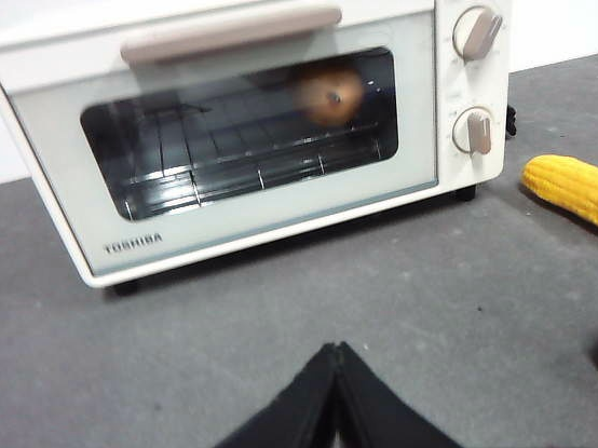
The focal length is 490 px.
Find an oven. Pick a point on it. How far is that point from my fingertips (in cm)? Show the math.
Where the fingertips would meet: pixel (339, 377), depth: about 12.3 cm
Oven: pixel (253, 206), depth: about 38.6 cm
Ahead = object depth - fingertip depth = 38.6 - 12.3 = 26.3 cm
Right of the fingertips: about -6.6 cm
Down from the fingertips: about -7.2 cm
Straight-line distance = sqrt(ahead^2 + right^2 + down^2) = sqrt(26.3^2 + (-6.6)^2 + (-7.2)^2) = 28.1 cm
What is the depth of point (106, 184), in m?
0.342
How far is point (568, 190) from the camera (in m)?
0.408
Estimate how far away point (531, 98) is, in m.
0.691
